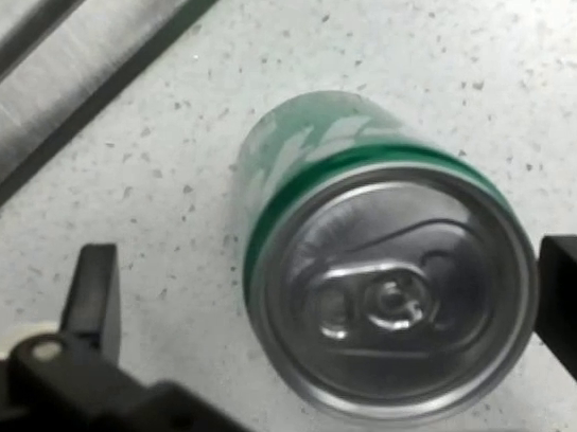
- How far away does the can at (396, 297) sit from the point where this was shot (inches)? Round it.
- 6 inches
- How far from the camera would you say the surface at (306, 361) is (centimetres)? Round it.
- 15 centimetres
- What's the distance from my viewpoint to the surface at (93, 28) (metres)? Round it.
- 0.23 metres
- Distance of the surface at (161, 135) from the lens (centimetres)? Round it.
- 24 centimetres
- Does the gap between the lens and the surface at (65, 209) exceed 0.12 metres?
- yes
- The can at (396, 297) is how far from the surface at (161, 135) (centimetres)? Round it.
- 12 centimetres
